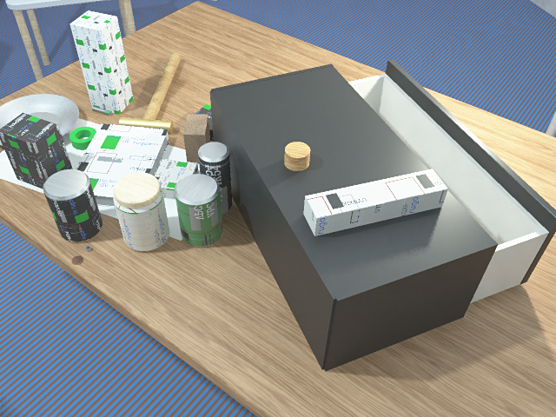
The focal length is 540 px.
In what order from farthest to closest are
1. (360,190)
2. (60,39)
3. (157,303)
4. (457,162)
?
1. (60,39)
2. (457,162)
3. (157,303)
4. (360,190)

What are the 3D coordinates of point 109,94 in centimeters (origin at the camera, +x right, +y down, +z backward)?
(-36.3, -24.7, -117.2)

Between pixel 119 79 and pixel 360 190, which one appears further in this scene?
pixel 119 79

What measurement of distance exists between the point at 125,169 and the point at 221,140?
204mm

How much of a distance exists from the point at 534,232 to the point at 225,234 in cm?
50.0

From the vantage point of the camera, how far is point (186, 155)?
107.7cm

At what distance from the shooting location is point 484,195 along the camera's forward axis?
90.1 cm

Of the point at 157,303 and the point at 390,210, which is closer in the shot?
the point at 390,210

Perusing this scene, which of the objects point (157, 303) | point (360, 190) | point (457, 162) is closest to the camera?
point (360, 190)

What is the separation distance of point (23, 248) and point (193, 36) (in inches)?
33.84

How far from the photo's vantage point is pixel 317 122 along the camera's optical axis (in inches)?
35.78

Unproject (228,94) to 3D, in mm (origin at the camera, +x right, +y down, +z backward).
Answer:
(-87, -203, -962)

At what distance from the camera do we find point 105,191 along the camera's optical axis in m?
0.99

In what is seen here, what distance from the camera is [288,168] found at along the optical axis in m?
0.82

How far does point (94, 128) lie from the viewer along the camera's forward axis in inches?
46.04

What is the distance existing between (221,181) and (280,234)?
0.628ft

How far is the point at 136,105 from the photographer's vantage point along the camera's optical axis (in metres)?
1.23

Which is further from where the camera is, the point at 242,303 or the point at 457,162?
the point at 457,162

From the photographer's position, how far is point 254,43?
1443 mm

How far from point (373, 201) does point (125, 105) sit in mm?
719

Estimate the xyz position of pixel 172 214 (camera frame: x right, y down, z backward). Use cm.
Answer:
(-19.4, 1.0, -99.5)

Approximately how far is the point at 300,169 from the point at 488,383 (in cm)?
41.1

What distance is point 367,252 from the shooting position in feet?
2.34
